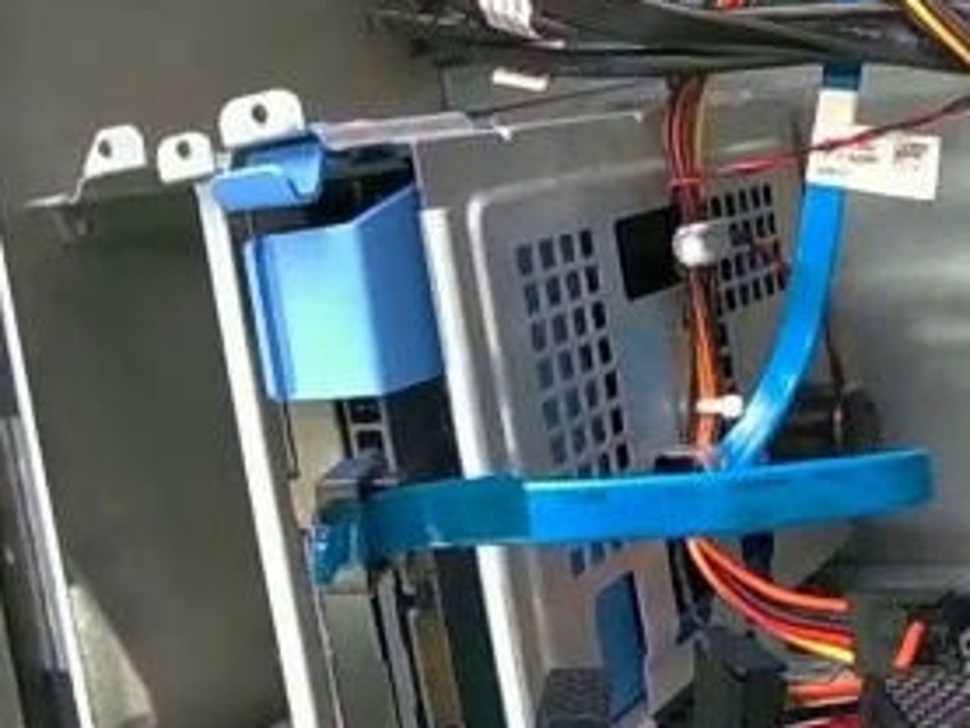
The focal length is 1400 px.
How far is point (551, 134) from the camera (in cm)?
24.7
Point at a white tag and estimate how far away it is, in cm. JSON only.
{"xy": [898, 162], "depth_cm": 26.7}
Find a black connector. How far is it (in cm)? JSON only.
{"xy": [744, 684], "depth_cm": 16.3}
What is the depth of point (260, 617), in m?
0.292
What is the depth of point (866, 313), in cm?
33.8
